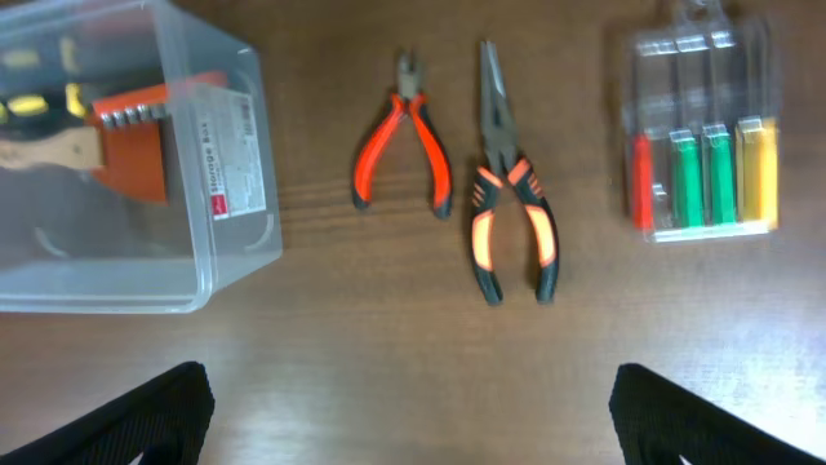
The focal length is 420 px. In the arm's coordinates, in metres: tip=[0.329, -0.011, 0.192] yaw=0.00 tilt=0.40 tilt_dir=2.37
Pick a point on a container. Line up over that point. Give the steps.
Container: at (107, 253)
Where the gripper would land: (495, 239)
Offset right in the image: about -0.360 m
Offset up in the image: about -0.034 m
Image right, in the arm's axes = (cos(yaw), sin(yaw)) = (cos(0.00), sin(0.00)) = (1.000, 0.000)
Image up, in the arm's axes = (-sin(yaw), cos(yaw)) = (0.000, 1.000)
Move = offset right * image right + offset up * image up = -0.360 * (1.000, 0.000) + (-0.034) * (0.000, 1.000) = (-0.360, -0.034) m
New position = tip + move = (0.329, -0.011) + (-0.360, -0.034) = (-0.031, -0.045) m
Distance to move = sqrt((-0.360)^2 + (-0.034)^2) = 0.362 m
Lined up already (within 0.02 m)? 0.362 >= 0.02, so no
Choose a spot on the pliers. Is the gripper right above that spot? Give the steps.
Pliers: at (509, 162)
Where the gripper would land: (495, 239)
Offset right in the image: about 0.008 m
Offset up in the image: about 0.052 m
Image right, in the arm's axes = (cos(yaw), sin(yaw)) = (cos(0.00), sin(0.00)) = (1.000, 0.000)
Image up, in the arm's axes = (-sin(yaw), cos(yaw)) = (0.000, 1.000)
Move = offset right * image right + offset up * image up = 0.008 * (1.000, 0.000) + 0.052 * (0.000, 1.000) = (0.008, 0.052) m
New position = tip + move = (0.329, -0.011) + (0.008, 0.052) = (0.337, 0.041) m
Distance to move = sqrt(0.008^2 + 0.052^2) = 0.053 m
Lined up (within 0.02 m)? 0.053 >= 0.02, so no
